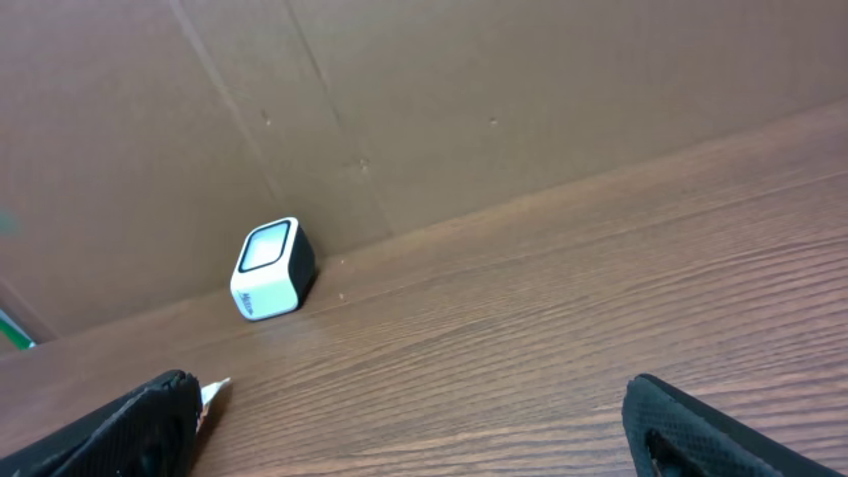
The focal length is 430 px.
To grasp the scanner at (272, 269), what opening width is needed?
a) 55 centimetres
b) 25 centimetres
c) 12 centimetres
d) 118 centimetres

c)

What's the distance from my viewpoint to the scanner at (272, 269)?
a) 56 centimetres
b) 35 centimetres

a)

